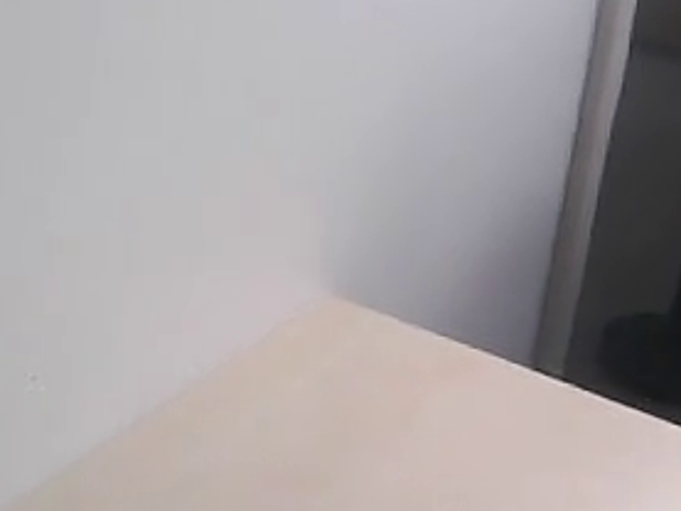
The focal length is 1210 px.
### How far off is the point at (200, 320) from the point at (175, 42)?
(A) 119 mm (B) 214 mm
(B) 214 mm

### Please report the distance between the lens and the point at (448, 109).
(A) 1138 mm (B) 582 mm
(A) 1138 mm

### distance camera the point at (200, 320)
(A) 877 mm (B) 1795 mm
(A) 877 mm

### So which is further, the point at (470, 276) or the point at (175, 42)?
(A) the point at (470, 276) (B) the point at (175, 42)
(A) the point at (470, 276)

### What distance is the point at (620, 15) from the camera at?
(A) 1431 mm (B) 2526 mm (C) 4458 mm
(A) 1431 mm

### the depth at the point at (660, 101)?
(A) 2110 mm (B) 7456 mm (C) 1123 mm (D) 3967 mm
(D) 3967 mm

